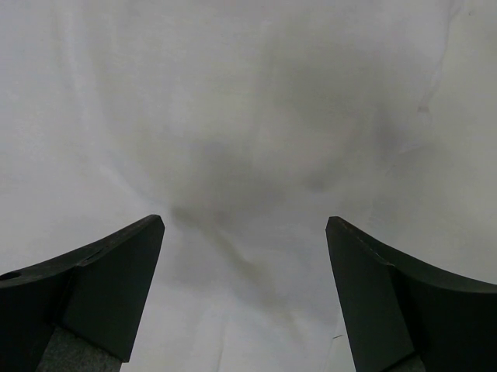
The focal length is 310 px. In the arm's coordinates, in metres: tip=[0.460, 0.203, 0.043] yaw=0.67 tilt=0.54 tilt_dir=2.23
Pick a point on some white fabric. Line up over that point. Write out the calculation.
White fabric: pixel (247, 122)
Going straight down, the gripper lands at: (245, 202)
Offset right in the image ≈ 0.002 m
Offset up in the image ≈ 0.046 m
Image right, in the arm's axes = (cos(yaw), sin(yaw)) = (cos(0.67), sin(0.67)) = (0.784, 0.621)
Image up, in the arm's axes = (-sin(yaw), cos(yaw)) = (-0.621, 0.784)
Move = offset right × image right + offset up × image up = 0.002 × (0.784, 0.621) + 0.046 × (-0.621, 0.784) = (-0.027, 0.037) m
New position = tip + move = (0.460, 0.203) + (-0.027, 0.037) = (0.433, 0.240) m
Length of the move = √((-0.027)² + 0.037²) = 0.046 m
Already lined up (within 0.02 m)? 0.046 ≥ 0.02, so no
